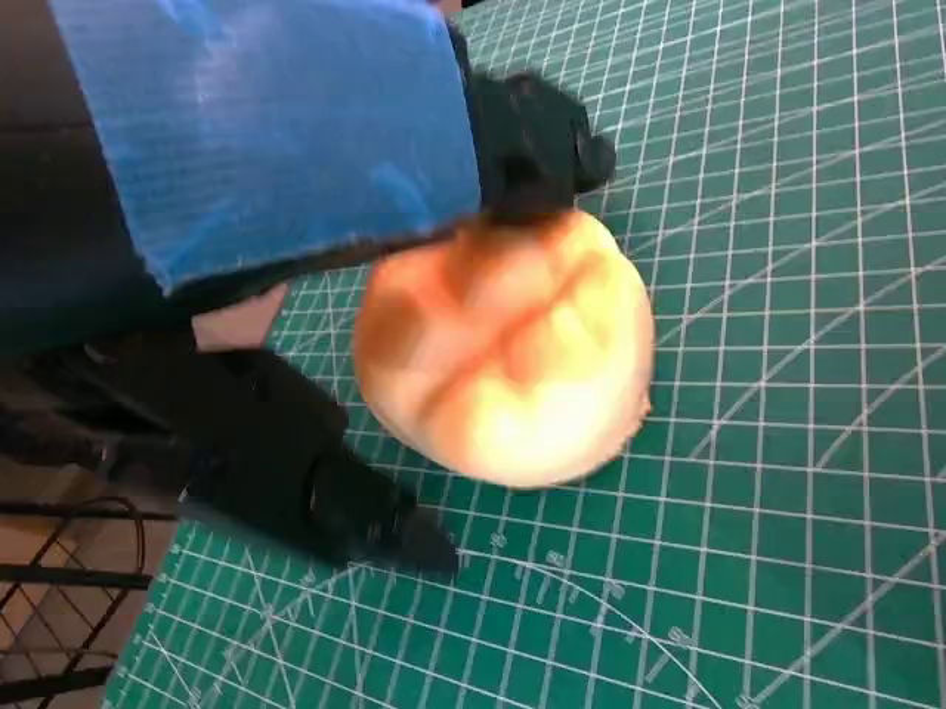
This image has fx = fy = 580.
[request] Is the round golden bread roll more than 5 cm in width? (yes/no)
[reply] Yes
[request] Where along the depth axis is the round golden bread roll, counting from the camera?
[reply] Approximately 12.5 cm
